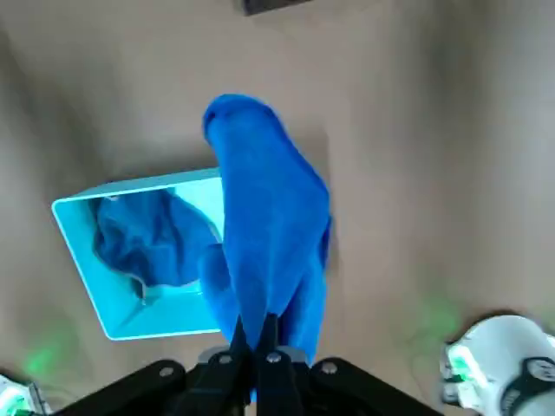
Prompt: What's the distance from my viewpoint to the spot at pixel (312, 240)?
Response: Estimated at 16 centimetres.

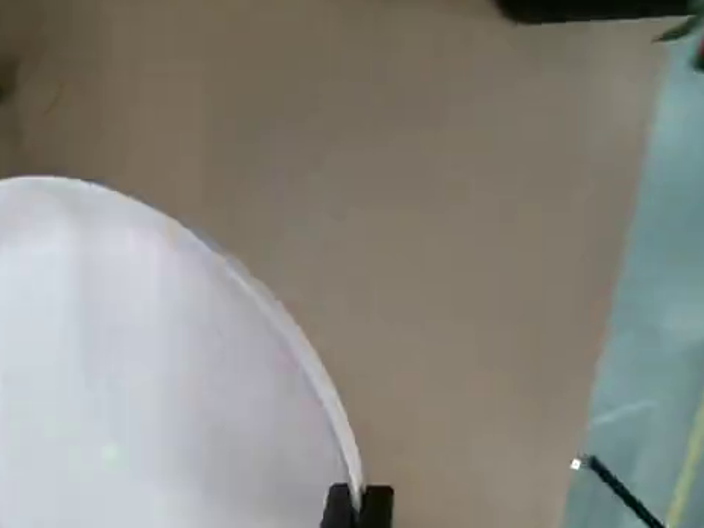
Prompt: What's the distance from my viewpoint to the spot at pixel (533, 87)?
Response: Estimated at 63 centimetres.

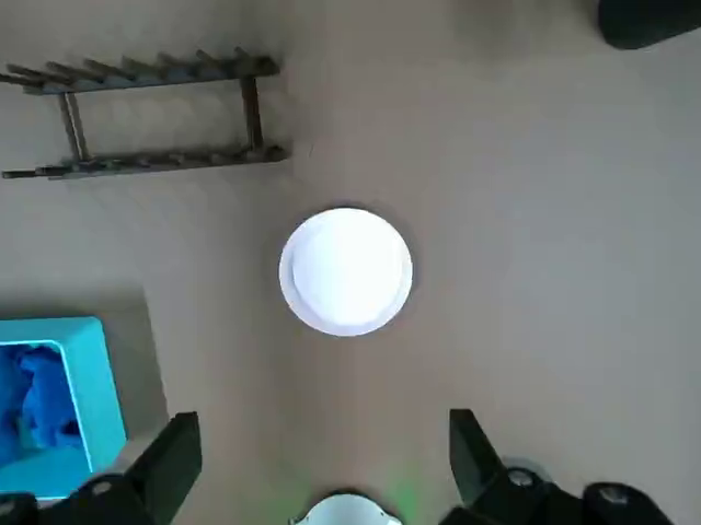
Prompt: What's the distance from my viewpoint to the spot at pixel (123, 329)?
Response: Estimated at 63 centimetres.

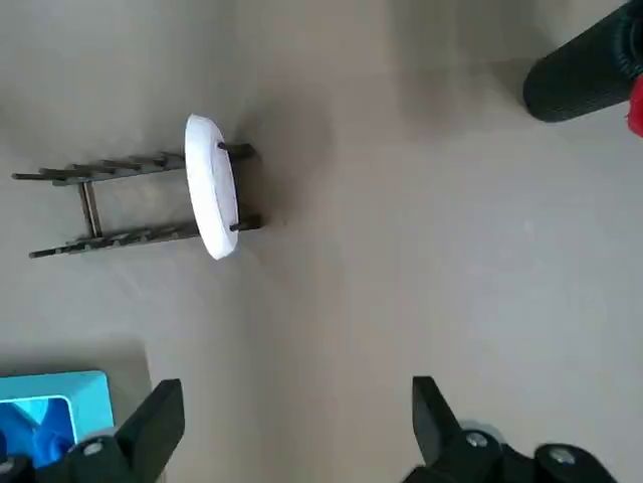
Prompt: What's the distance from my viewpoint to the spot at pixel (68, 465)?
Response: Estimated at 9 centimetres.

